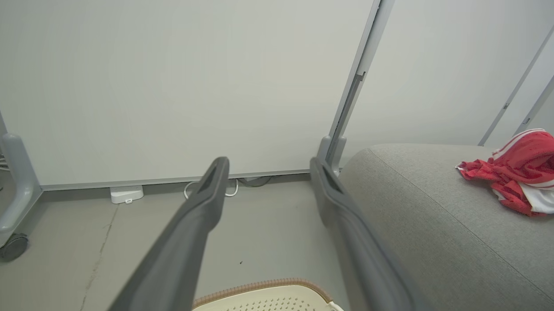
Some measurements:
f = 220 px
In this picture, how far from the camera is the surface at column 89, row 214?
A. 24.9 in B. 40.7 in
A
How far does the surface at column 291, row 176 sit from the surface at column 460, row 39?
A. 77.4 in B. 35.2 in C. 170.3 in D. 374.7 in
B
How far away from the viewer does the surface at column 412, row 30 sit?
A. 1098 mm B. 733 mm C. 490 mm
B
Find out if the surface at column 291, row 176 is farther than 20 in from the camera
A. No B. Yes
B
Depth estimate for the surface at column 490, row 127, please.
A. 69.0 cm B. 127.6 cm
B
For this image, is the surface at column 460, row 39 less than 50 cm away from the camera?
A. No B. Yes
A
